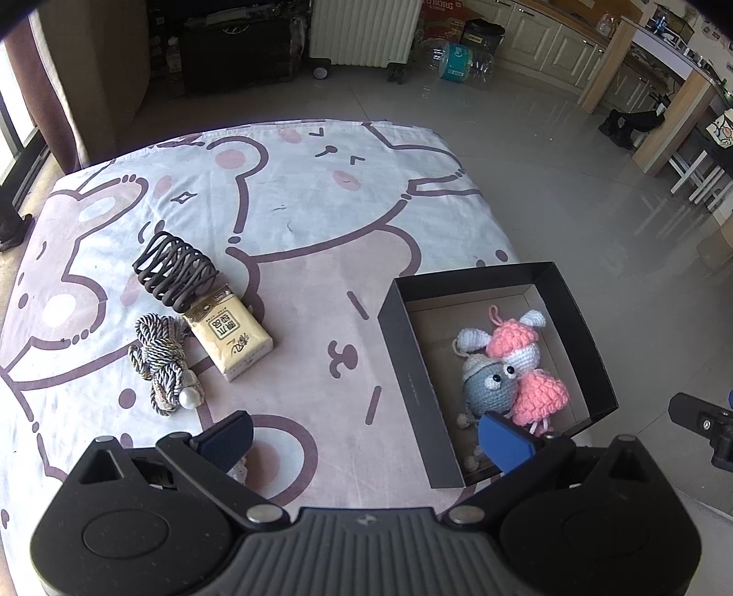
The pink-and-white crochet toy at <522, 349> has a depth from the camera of 30 cm.
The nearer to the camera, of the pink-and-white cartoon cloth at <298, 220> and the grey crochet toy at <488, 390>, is the grey crochet toy.
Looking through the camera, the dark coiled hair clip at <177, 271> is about 29 cm away.
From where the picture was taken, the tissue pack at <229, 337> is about 29 cm away.
